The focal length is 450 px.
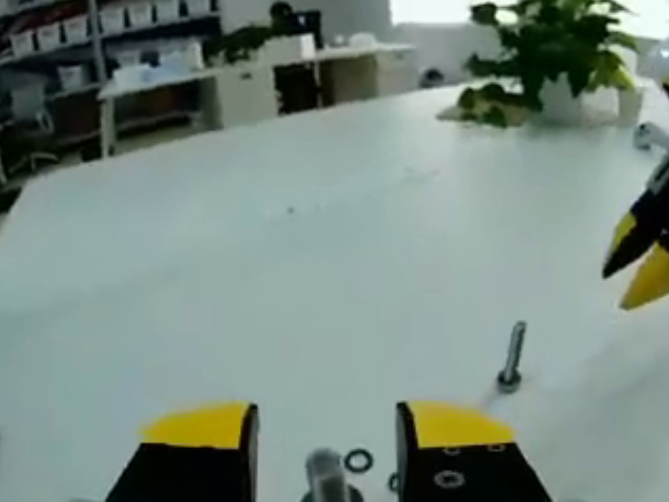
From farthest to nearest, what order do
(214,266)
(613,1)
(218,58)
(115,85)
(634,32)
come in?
(218,58) → (115,85) → (634,32) → (613,1) → (214,266)

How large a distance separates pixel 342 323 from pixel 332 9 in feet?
18.164

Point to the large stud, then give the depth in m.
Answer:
(332, 486), 0.199 m

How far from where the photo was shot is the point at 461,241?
0.504m

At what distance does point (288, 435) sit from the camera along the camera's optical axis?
0.962ft

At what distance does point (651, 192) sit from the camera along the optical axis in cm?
24.8

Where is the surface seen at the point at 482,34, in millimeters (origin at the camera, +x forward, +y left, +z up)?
(3074, -1179, 1668)

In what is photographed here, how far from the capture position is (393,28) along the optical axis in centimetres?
408.7

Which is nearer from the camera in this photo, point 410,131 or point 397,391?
point 397,391

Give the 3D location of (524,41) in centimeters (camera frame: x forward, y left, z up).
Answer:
(83.5, -42.1, 44.8)

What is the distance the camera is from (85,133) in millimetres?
4476

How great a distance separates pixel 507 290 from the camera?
0.414 meters

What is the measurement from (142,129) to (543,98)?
446.1cm

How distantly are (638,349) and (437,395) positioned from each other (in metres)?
0.183

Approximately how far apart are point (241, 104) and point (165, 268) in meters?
2.629

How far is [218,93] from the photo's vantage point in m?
2.812

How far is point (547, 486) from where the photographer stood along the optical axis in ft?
0.752

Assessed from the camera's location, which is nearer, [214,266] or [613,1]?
[214,266]
